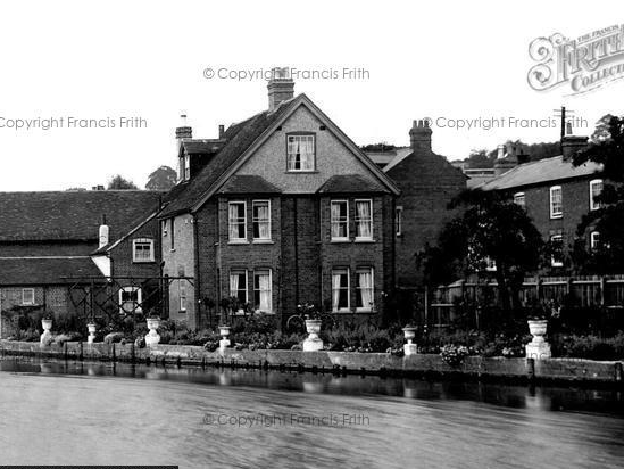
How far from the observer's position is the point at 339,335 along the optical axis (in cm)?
3667

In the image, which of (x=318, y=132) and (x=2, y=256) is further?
(x=2, y=256)

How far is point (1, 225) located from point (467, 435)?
174ft

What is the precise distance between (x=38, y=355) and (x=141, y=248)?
34.4 feet

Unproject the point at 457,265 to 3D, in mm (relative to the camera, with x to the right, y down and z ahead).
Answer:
(4350, 935, 35884)

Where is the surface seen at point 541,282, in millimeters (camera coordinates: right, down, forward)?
(6751, 1421, 35343)

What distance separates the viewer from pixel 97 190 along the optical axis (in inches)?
2910

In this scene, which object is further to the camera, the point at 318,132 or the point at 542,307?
the point at 318,132

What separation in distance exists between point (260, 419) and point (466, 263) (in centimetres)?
1440

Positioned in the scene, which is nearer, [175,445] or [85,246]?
[175,445]

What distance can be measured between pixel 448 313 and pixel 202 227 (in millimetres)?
12212

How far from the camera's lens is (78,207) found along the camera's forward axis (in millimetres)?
70466

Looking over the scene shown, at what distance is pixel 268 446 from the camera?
59.9 ft

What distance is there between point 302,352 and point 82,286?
2287cm

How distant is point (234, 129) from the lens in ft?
187

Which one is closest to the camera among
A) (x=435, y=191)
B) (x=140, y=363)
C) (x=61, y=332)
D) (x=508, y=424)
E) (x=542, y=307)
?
(x=508, y=424)

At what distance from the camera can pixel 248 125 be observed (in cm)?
5331

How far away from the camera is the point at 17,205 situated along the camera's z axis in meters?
70.3

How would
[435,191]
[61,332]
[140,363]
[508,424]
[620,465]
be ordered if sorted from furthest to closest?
[435,191]
[61,332]
[140,363]
[508,424]
[620,465]

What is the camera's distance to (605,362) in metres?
27.8

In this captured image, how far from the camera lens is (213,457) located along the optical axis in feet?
56.6

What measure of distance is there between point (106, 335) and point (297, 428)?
28044 millimetres

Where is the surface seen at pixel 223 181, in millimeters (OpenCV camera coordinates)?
(-3478, -2074, 46879)
